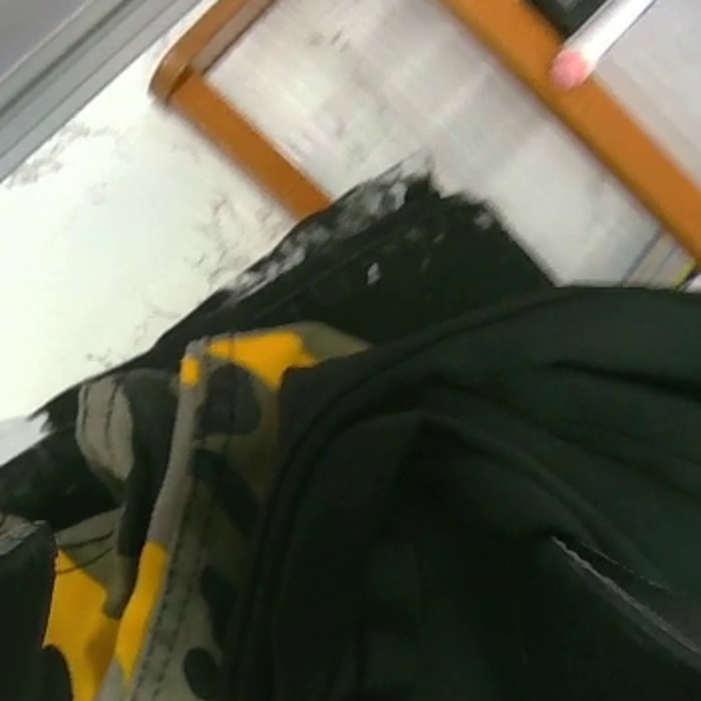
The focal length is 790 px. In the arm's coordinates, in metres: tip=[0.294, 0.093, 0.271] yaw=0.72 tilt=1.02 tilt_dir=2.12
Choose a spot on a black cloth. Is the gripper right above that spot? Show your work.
Black cloth: pixel (585, 569)
Spot straight below the gripper: (256, 540)
Error right in the image ≈ 0.034 m
Error up in the image ≈ -0.003 m
Image right, in the arm's axes = (cos(yaw), sin(yaw)) = (cos(0.72), sin(0.72)) = (0.752, 0.659)
Image up, in the arm's axes = (-sin(yaw), cos(yaw)) = (-0.659, 0.752)
Move = error right × image right + error up × image up = 0.034 × (0.752, 0.659) + (-0.003) × (-0.659, 0.752) = (0.028, 0.020) m
New position = tip + move = (0.294, 0.093) + (0.028, 0.020) = (0.322, 0.113) m
Distance to move = √(0.028² + 0.020²) = 0.034 m
Lined up (within 0.02 m)? 0.034 ≥ 0.02, so no
